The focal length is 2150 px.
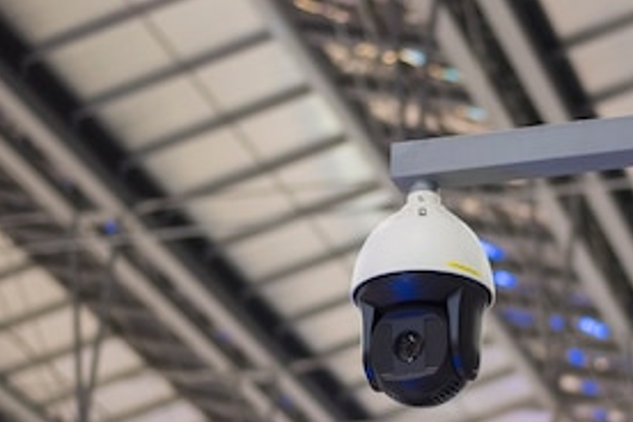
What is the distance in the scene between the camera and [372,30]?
23024 mm

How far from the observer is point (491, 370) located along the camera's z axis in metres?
33.0

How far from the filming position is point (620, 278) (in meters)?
29.9

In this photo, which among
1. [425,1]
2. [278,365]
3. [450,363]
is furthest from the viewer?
[278,365]

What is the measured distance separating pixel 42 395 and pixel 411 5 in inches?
470

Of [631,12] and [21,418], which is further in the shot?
[21,418]

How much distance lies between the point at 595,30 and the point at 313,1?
11.1ft

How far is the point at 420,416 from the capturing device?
34.9 m

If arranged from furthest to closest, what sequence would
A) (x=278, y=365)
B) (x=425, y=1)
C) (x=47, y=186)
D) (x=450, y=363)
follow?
(x=278, y=365)
(x=47, y=186)
(x=425, y=1)
(x=450, y=363)

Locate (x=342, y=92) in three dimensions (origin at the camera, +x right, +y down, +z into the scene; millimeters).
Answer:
(299, -1333, 24329)

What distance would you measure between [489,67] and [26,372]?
37.3 ft

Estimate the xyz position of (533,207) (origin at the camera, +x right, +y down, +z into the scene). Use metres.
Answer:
(2.73, -0.04, 27.08)

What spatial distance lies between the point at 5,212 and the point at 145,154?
264 cm

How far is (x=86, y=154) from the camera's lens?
25.6m

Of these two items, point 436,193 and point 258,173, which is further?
point 258,173

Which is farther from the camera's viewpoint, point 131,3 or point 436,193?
point 131,3

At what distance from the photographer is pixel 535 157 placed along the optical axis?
4.66 metres

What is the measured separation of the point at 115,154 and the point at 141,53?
7.01 ft

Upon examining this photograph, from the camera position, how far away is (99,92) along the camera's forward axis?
25.5 m

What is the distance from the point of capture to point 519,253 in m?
28.1

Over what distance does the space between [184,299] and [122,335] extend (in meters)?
2.17

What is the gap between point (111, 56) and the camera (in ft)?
81.6

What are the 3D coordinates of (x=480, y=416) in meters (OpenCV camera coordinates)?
(2.67, 3.34, 34.90)
